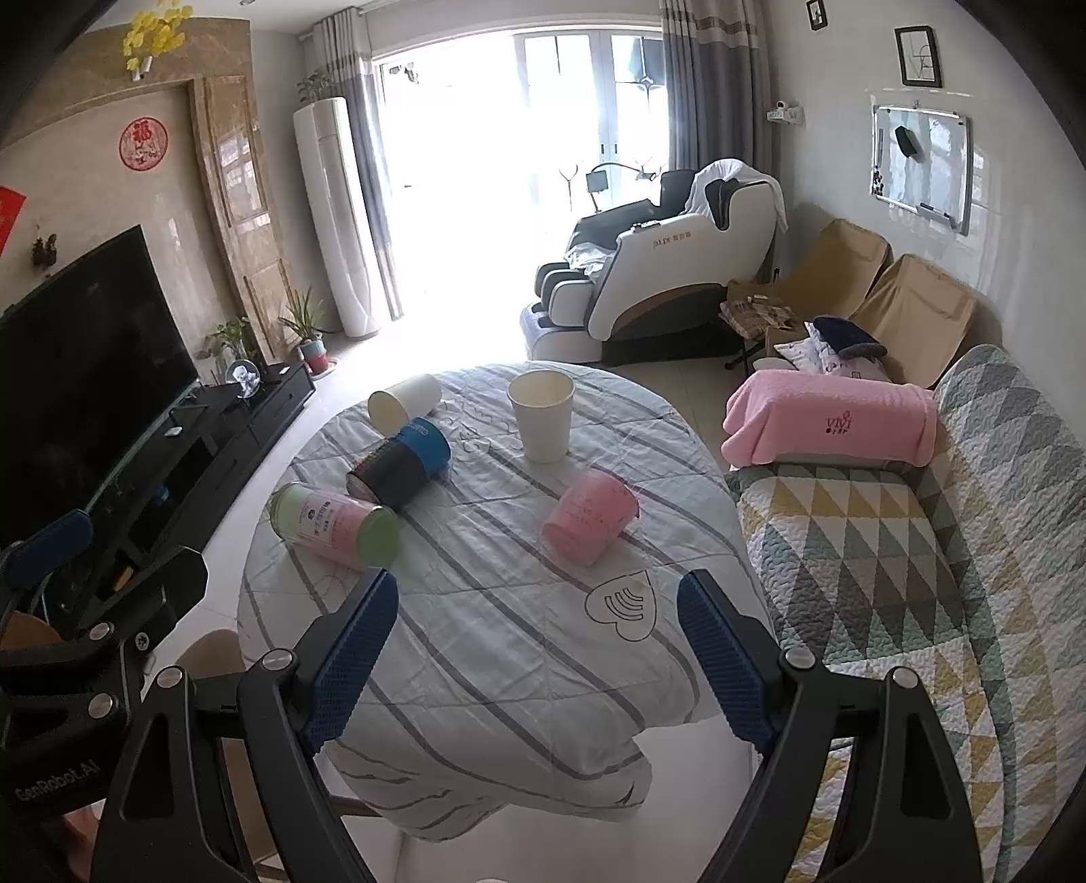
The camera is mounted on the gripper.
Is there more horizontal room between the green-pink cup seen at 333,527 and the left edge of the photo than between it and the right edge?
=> no
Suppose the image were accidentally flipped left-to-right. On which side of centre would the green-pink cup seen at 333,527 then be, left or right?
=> right
